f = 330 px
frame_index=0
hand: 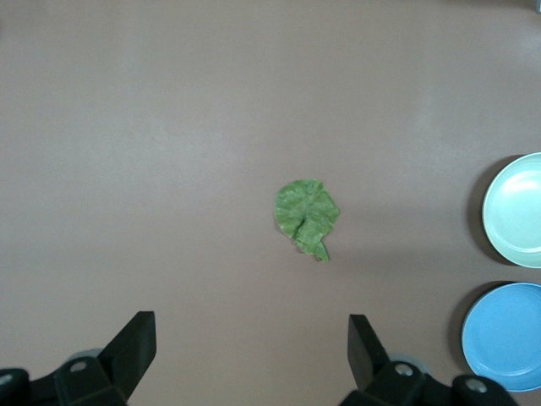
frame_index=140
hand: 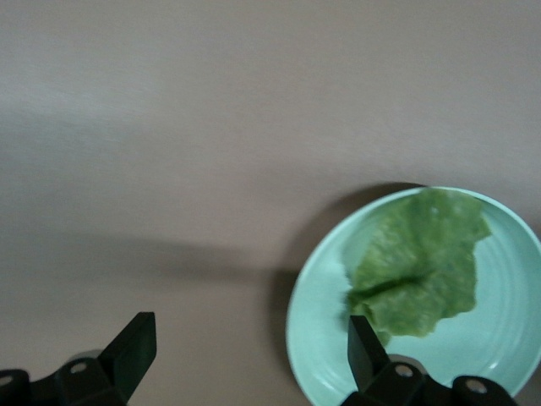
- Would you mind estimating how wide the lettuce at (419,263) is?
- 3.6 inches.
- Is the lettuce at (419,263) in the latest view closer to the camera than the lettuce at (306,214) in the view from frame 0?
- Yes.
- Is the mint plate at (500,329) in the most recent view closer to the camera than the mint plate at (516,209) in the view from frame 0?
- Yes.
